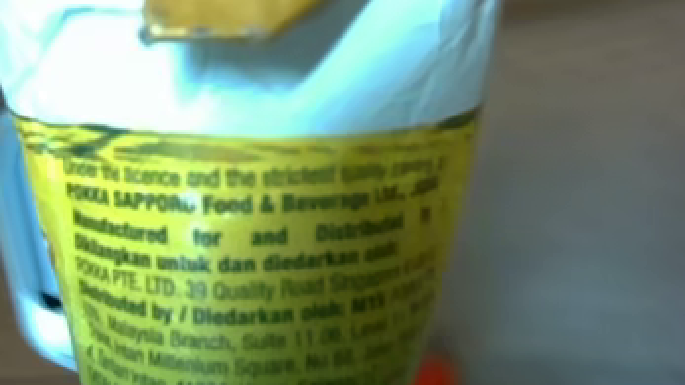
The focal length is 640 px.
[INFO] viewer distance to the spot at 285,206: 0.060 meters.
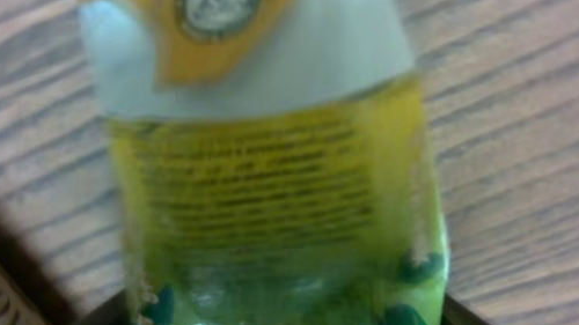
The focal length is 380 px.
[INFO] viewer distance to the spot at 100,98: 0.100 meters.
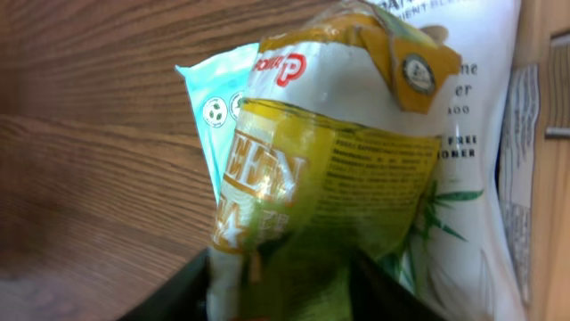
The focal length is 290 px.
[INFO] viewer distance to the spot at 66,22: 0.212 meters.
